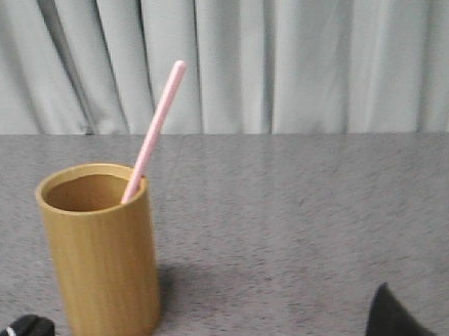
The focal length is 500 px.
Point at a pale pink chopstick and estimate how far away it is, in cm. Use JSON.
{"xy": [173, 82], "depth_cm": 34.8}
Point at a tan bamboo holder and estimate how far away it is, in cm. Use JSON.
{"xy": [98, 236], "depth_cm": 35.3}
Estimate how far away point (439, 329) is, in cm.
41.3
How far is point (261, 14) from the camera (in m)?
0.707
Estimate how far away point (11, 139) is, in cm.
81.3
